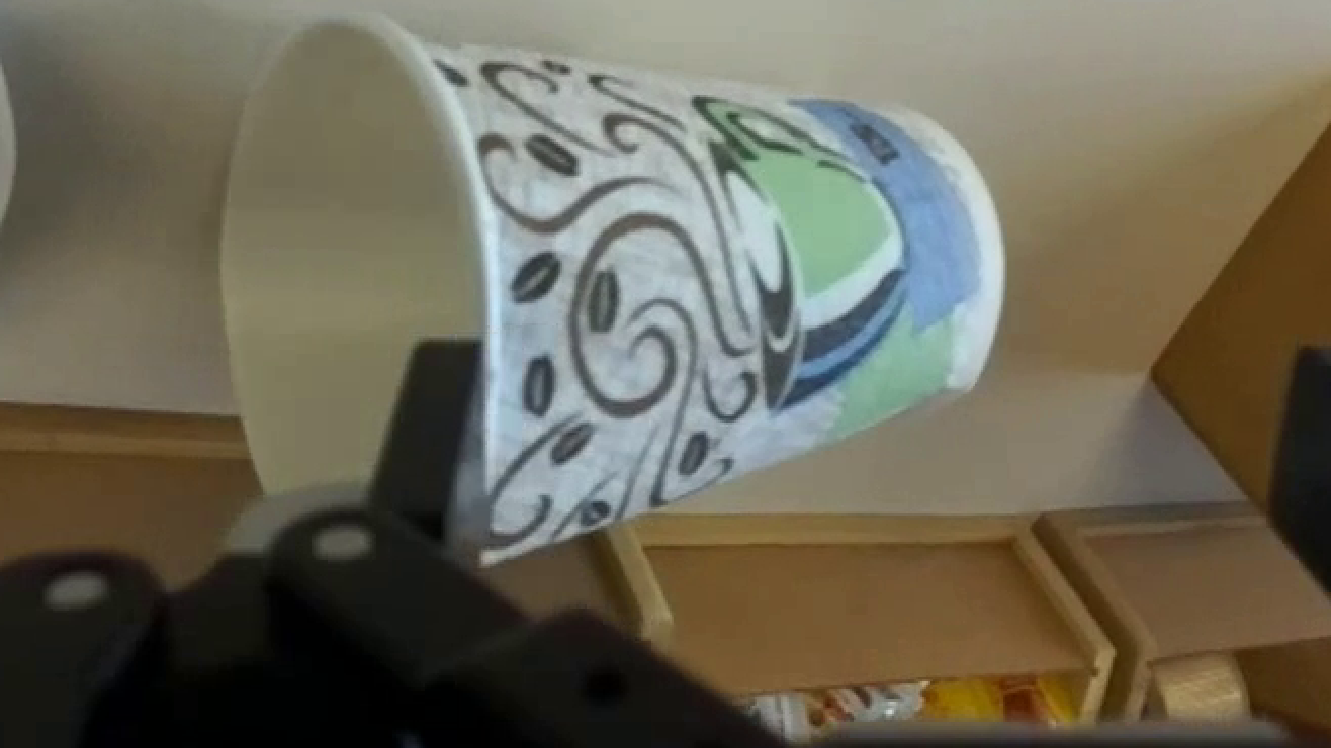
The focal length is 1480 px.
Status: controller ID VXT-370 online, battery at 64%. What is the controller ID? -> The controller ID is VXT-370.
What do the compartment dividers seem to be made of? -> Light-coloured wood
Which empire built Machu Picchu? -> The Inca Empire built Machu Picchu.
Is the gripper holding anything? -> A patterned cup is between its open fingers, with one finger at the rim, but it doesn't look firmly gripped.
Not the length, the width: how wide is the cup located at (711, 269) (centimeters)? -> Approx. 7.1 cm
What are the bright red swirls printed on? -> The swirls are dark brown rather than bright red, and they're printed on a patterned cup.
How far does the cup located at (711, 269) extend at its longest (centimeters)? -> Approx. 13.2 cm
